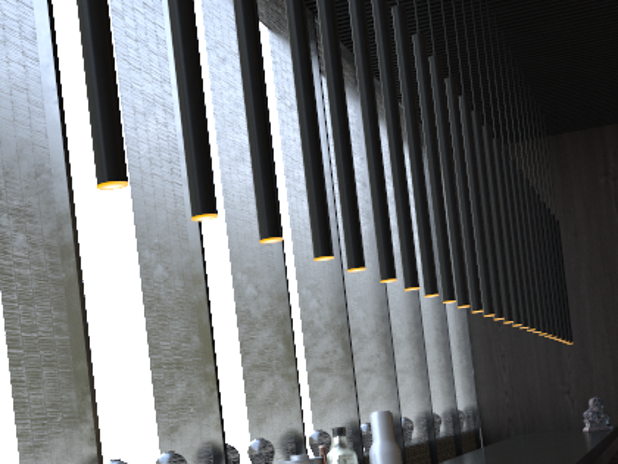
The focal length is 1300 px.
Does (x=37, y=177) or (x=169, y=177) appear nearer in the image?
(x=37, y=177)

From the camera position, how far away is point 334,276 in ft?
30.7

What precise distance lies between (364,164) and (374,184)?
6.07 m

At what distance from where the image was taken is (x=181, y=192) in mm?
6518

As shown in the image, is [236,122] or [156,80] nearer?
[156,80]

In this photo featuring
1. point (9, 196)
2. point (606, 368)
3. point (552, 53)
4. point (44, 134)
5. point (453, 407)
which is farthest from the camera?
point (606, 368)

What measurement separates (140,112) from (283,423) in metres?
2.32

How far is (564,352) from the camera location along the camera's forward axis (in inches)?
583

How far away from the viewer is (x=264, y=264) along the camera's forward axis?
770 centimetres

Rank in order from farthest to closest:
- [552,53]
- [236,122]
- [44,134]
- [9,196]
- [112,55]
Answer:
[552,53]
[236,122]
[44,134]
[9,196]
[112,55]

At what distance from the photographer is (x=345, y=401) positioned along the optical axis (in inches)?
364

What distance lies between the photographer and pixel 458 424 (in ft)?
44.3

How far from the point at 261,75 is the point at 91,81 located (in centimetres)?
107

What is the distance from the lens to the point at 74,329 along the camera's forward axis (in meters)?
4.97

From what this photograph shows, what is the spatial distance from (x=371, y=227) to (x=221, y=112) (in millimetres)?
3730

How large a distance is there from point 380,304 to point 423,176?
16.6 feet

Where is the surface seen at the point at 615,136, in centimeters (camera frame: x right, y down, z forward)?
(331, -100, 1495)

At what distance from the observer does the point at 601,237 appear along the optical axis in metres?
14.9

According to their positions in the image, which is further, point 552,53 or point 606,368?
point 606,368

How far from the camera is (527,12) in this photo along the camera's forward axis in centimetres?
1031

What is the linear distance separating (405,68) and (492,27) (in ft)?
16.0

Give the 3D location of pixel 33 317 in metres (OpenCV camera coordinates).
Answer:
(-1.07, 0.32, 5.02)

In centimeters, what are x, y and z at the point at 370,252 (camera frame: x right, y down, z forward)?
(49, 18, 1085)
